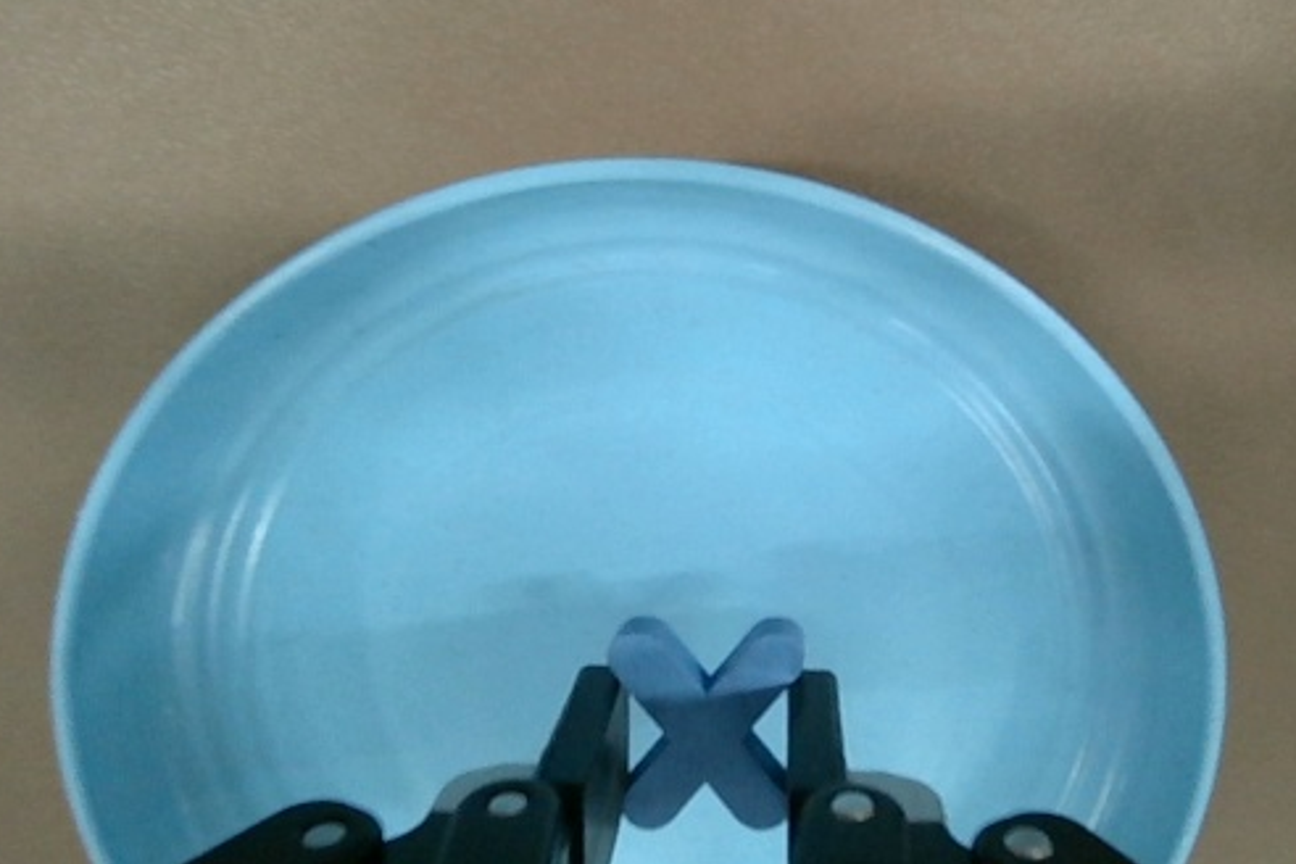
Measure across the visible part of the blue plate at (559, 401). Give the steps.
Real size ≈ 17.7 cm
Edge pixels: (78, 530), (1195, 516)
Apparent size = √((1195 − 78)² + (530 − 516)²) = 1117 px
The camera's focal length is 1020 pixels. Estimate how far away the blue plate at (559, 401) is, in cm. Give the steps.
Distance from the camera = focal length × real size ÷ apparent size = 1020 × 17.7 ÷ 1117 = 16.2 cm
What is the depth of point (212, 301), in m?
0.177
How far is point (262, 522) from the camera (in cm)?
17.9
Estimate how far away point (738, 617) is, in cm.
19.0
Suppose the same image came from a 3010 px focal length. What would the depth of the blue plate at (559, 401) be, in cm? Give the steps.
Distance from the camera = focal length × real size ÷ apparent size = 3010 × 17.7 ÷ 1117 = 47.7 cm
